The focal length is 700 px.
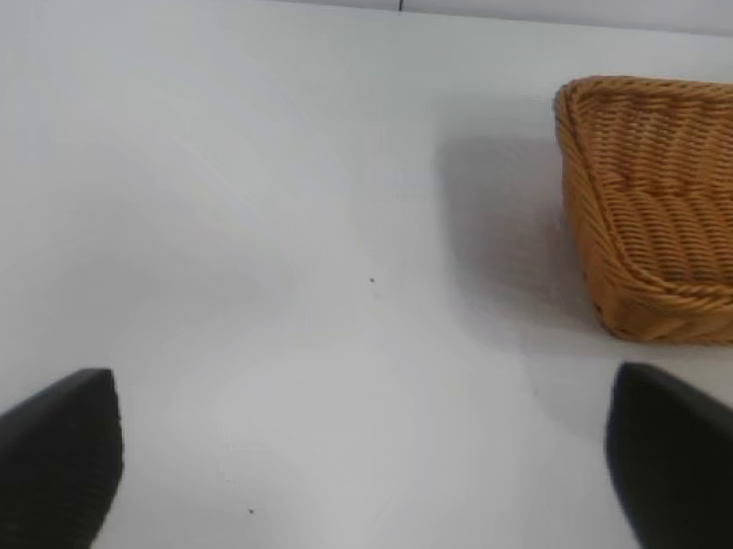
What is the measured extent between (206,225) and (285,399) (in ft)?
0.49

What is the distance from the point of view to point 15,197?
1.619ft

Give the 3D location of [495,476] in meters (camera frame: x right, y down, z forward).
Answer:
(0.071, 0.112, 0.389)

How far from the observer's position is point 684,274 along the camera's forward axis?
471 mm

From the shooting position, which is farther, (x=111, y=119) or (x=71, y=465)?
(x=111, y=119)

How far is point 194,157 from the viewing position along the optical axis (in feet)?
1.75

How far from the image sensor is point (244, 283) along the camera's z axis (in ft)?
1.51

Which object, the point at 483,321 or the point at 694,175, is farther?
the point at 694,175

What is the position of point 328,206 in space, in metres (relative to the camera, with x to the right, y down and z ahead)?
(-0.028, -0.050, 0.513)

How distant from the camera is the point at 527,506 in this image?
37.9 cm

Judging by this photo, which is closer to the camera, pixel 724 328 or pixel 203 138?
pixel 724 328

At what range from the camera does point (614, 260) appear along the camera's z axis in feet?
1.23

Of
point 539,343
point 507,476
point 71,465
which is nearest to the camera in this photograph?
point 71,465

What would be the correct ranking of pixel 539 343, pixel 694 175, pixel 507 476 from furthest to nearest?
1. pixel 694 175
2. pixel 539 343
3. pixel 507 476

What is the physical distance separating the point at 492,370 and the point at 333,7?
0.42 meters

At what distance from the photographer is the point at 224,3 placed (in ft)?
2.20

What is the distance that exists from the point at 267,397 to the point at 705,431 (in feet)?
1.10

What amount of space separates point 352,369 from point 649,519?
321 mm

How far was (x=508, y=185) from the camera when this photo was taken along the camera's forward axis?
542 mm

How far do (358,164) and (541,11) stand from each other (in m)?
0.29

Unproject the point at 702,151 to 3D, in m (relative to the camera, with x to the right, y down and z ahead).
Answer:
(0.250, -0.092, 0.520)

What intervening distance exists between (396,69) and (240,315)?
0.29 meters

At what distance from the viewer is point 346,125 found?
571mm
